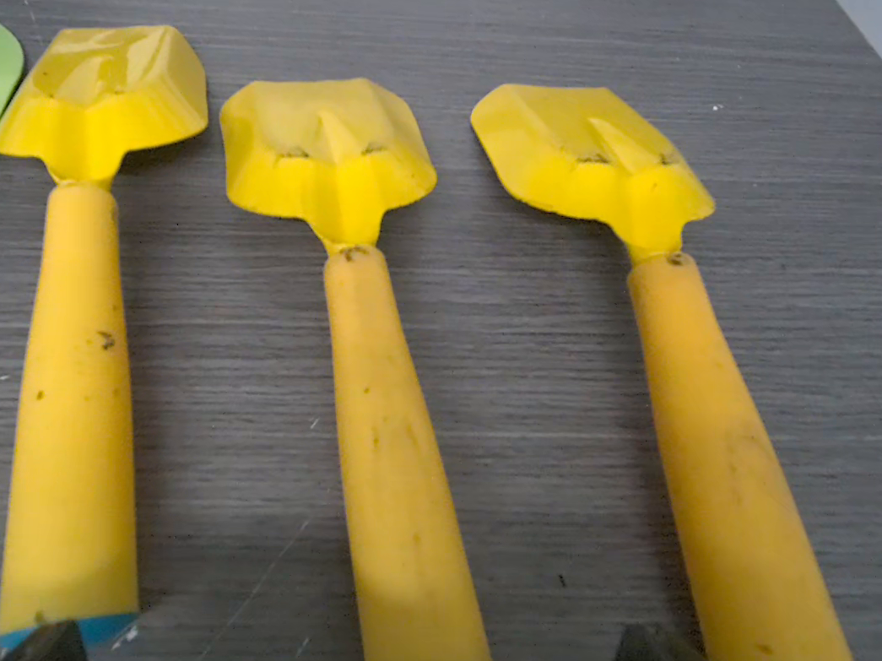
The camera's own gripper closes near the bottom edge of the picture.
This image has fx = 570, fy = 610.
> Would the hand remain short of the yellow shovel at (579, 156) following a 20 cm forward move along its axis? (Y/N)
N.
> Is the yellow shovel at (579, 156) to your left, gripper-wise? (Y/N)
N.
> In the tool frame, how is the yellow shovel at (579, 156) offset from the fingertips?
Right 6.3 cm; up 5.4 cm; forward 11.4 cm.
